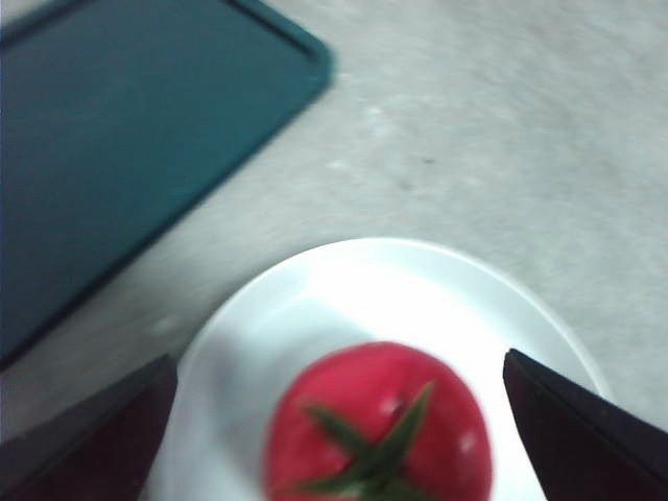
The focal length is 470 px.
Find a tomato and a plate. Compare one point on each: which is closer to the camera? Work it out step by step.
Tomato: pixel (378, 428), depth ≈ 15.0 cm
Plate: pixel (344, 293), depth ≈ 23.0 cm
Comparison: 15.0 < 23.0
Answer: tomato
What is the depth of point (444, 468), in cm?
14.2
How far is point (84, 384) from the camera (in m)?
0.202
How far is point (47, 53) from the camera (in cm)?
27.6
